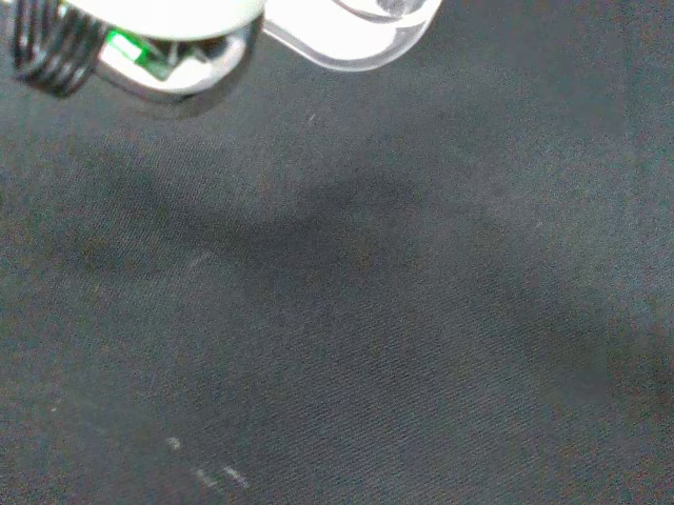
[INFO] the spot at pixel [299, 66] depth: 20.1 centimeters
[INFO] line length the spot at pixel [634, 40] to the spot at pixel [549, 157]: 7.6 centimeters
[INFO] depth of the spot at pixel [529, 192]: 19.4 centimeters
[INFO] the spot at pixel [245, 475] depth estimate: 13.8 centimeters
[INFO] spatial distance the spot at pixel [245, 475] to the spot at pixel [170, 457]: 1.6 centimeters
